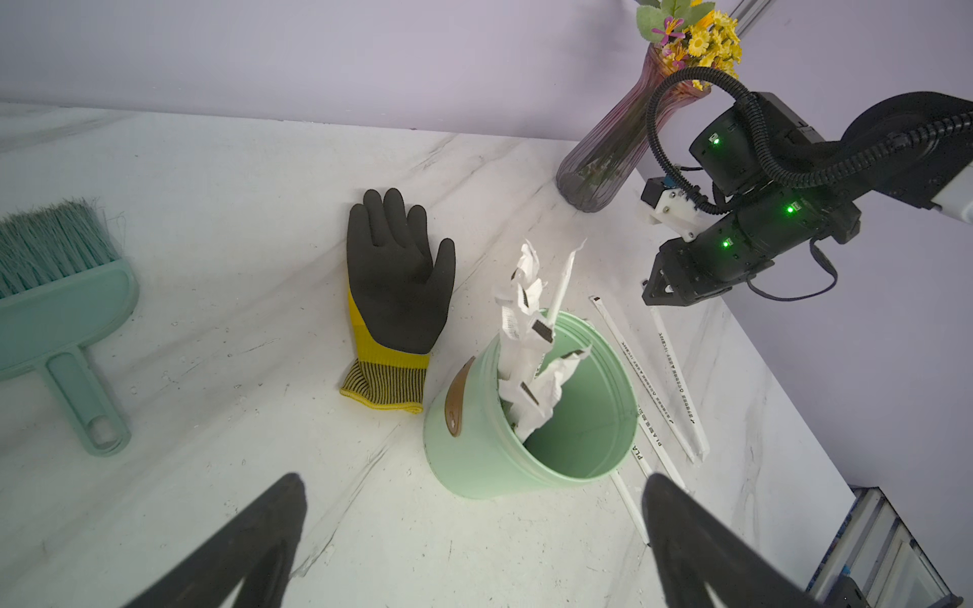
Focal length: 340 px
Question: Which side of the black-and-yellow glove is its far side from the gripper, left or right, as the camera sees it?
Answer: left

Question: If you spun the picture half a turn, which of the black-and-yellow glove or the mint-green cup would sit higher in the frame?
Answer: the mint-green cup

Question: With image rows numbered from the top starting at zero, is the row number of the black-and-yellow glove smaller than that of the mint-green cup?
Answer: yes

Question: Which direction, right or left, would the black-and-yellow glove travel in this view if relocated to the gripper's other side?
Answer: right

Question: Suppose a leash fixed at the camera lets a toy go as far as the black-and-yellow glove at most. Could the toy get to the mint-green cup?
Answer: yes

